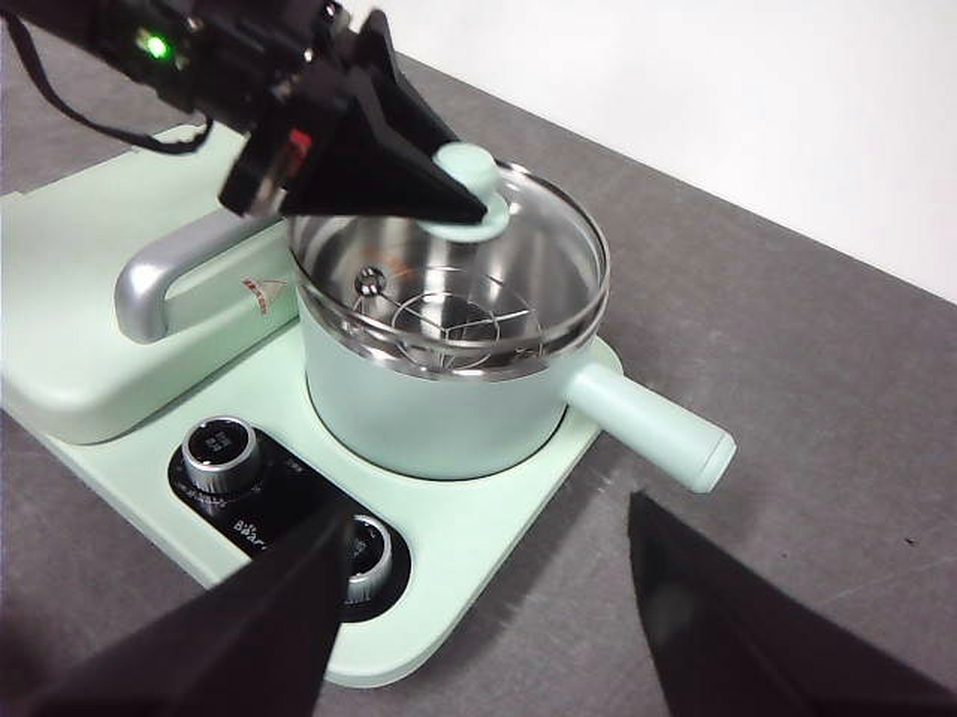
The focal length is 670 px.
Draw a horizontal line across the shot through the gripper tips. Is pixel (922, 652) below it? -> Yes.
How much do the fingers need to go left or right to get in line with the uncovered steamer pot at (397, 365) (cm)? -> About 4.1 cm to the left.
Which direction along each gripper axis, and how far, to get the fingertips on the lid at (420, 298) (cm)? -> The gripper should go 4.1 cm to the left, 3.7 cm down and 27.0 cm forward.
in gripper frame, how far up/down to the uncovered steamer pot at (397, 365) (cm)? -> It's 3.6 cm down.
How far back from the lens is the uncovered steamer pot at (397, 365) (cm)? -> It's roughly 28.8 cm from the lens.
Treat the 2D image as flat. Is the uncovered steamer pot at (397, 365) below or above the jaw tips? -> The uncovered steamer pot at (397, 365) appears above the jaw tips in the 2D image.
